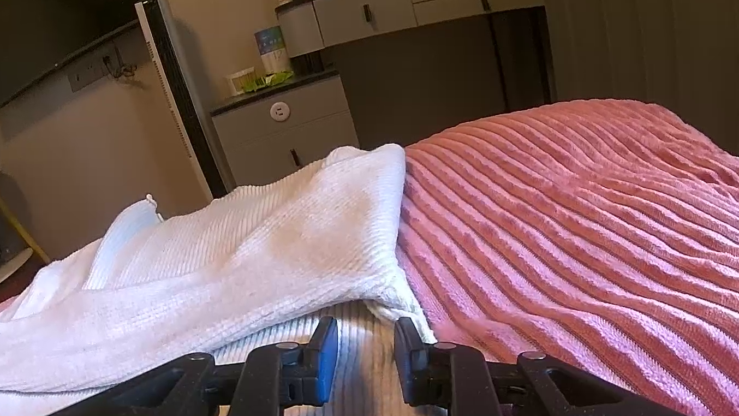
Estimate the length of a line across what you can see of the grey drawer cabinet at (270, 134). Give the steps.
Actual size ≈ 39.4 cm
Edges: (224, 153), (348, 103)
Apparent size = √((348 - 224)² + (153 - 103)²) = 134 px
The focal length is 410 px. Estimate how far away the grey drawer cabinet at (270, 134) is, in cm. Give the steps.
Depth = focal length × actual size / apparent size = 410 × 39.4 / 134 = 120.6 cm
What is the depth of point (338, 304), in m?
0.17
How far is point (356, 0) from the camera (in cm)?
103.2
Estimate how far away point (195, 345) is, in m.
0.16
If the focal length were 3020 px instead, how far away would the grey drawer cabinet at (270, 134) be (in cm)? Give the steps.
Depth = focal length × actual size / apparent size = 3020 × 39.4 / 134 = 888.0 cm
